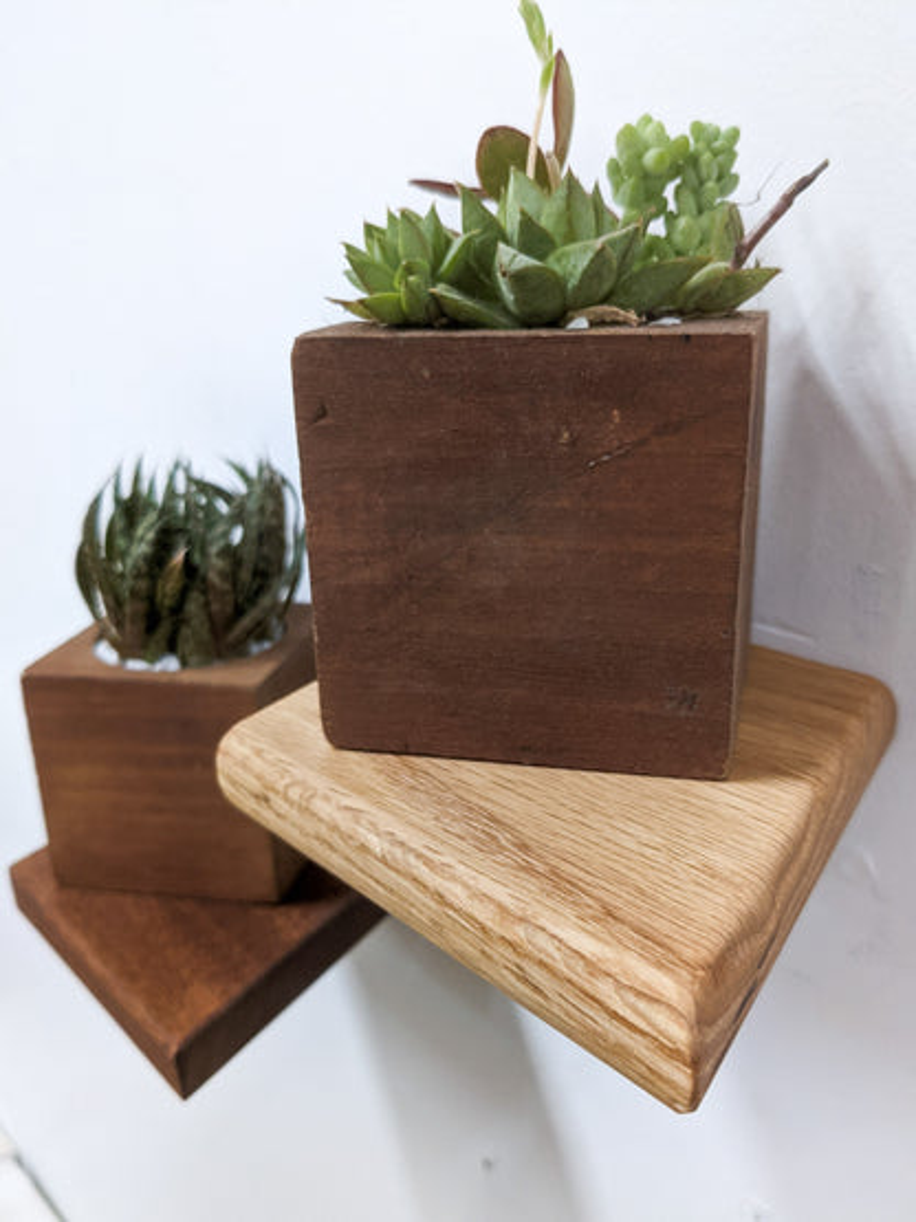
Input: Would you say the light wood floating shelf at pixel <589, 862> sits under 20 cm away from the camera?
Output: no
Input: So is the small dark wooden planter at pixel <531, 538> further from the camera than 53 cm, would you say?
Output: no
Input: point <582, 1007> or point <835, 265> nearer to camera
Output: Point <582, 1007> is nearer the lens.
Input: Looking at this photo, what's the depth of point <415, 445>?
Output: Roughly 25.7 cm.
Input: What distance is there between point <835, 265> and the small dark wooden planter at pixel <531, 538>?
Output: Estimated: 10.4 cm.
